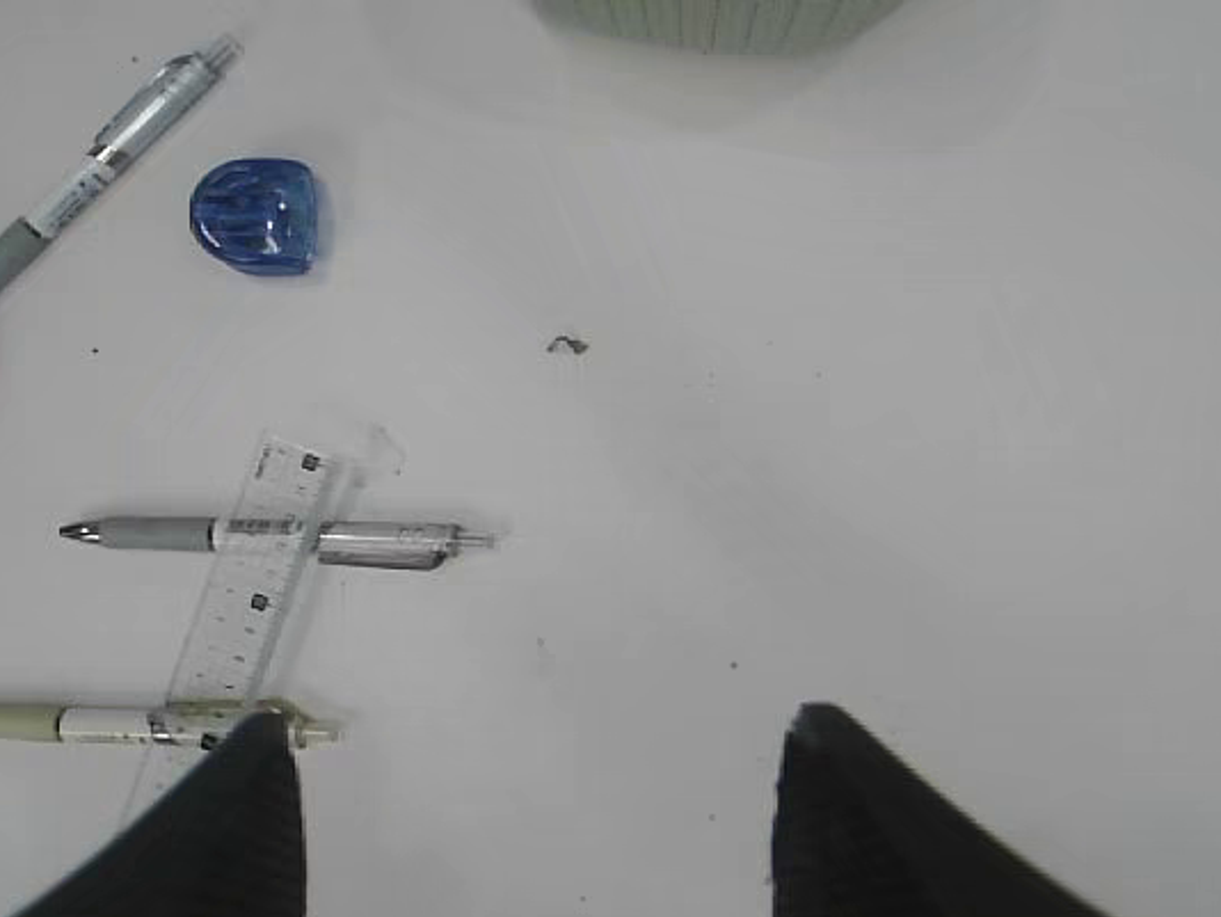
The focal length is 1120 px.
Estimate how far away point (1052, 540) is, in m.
0.36
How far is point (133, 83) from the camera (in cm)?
40.0
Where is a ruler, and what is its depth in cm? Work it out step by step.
Location: (259, 561)
Edges: (189, 625), (271, 656)
Apparent size = √((271 − 189)² + (656 − 625)²) = 88 px
True size ≈ 3.0 cm
Distance = focal length × true size ÷ apparent size = 1120 × 3.0 ÷ 88 = 38.2 cm
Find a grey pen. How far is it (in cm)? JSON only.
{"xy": [184, 78], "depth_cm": 38.9}
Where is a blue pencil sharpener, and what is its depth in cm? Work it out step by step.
Location: (254, 206)
Edges: (190, 217), (316, 217)
Apparent size = 316 − 190 = 126 px
True size ≈ 4.1 cm
Distance = focal length × true size ÷ apparent size = 1120 × 4.1 ÷ 126 = 36.4 cm
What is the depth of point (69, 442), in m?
0.40
